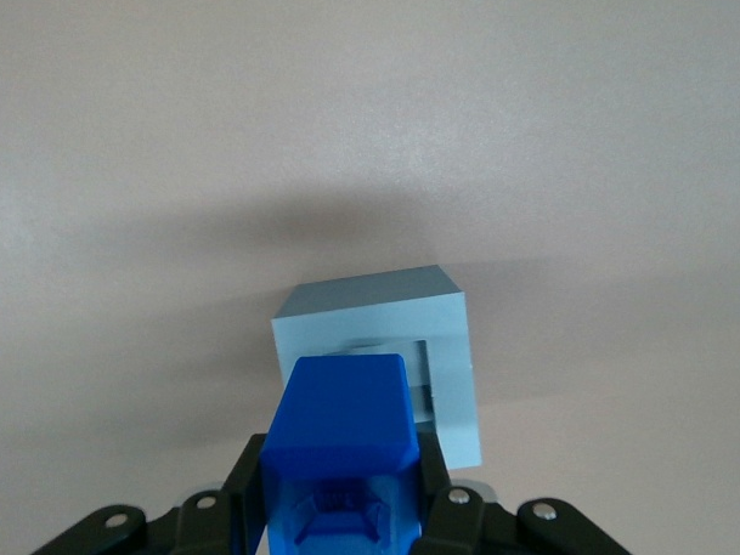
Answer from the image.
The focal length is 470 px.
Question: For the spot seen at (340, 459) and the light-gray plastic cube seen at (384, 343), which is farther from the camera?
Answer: light-gray plastic cube

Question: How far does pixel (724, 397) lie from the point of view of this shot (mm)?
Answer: 299

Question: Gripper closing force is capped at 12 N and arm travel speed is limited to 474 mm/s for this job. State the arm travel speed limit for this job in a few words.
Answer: 474 mm/s

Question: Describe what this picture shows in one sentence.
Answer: A gripper with a bright-blue part and black linkages is positioned over a pale blue-grey block with a recessed face, resting on a plain light surface.

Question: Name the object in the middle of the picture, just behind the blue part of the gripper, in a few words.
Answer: a pale blue-grey block

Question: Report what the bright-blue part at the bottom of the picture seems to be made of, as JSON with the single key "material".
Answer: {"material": "plastic"}

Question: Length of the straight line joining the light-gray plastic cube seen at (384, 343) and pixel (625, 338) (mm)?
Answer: 172

